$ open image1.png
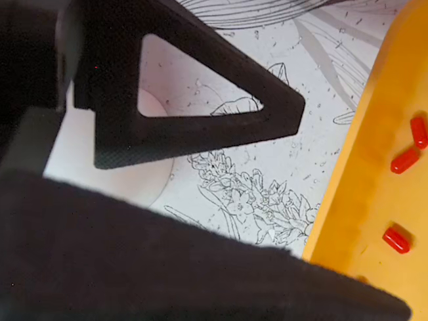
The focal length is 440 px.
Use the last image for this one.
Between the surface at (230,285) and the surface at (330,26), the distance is 0.28 m.
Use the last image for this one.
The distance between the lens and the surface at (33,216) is 0.06 m.
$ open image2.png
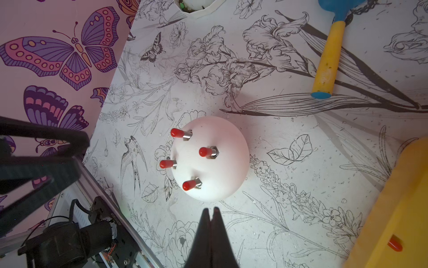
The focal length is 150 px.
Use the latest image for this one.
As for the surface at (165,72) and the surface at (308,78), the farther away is the surface at (165,72).
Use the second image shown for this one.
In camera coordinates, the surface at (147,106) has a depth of 0.39 m.
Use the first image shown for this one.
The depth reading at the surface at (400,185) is 0.27 m.
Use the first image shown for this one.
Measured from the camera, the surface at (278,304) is 0.07 m away.
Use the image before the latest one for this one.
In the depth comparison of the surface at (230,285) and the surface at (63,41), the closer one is the surface at (230,285).
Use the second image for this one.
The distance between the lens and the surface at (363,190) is 0.20 m.
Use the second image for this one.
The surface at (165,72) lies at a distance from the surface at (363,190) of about 0.42 m.
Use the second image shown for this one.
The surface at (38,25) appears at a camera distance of 0.36 m.
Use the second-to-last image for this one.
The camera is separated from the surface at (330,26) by 0.31 m.
